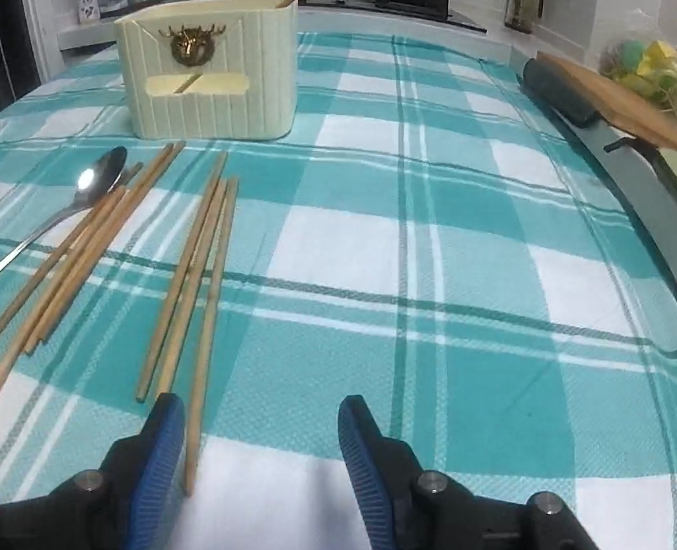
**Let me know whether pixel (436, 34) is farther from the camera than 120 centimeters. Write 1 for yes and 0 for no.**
0

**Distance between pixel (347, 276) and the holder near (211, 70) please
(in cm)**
approx. 21.6 centimeters

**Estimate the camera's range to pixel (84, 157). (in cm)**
approx. 32.2 centimeters

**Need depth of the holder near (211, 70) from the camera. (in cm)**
approx. 30.2 centimeters

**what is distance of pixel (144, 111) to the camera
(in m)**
approx. 0.325 meters

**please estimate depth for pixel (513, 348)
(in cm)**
approx. 20.9 centimeters

